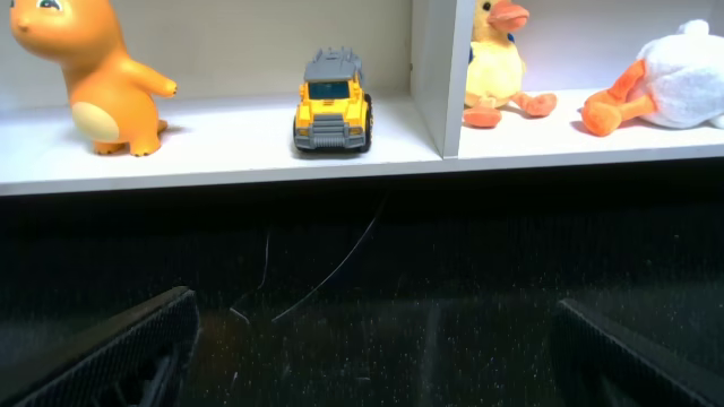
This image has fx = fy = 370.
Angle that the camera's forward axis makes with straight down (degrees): 55 deg
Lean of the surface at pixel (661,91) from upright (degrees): 5 deg
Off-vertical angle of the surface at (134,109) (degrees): 5 deg
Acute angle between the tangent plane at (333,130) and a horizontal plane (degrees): 73 deg
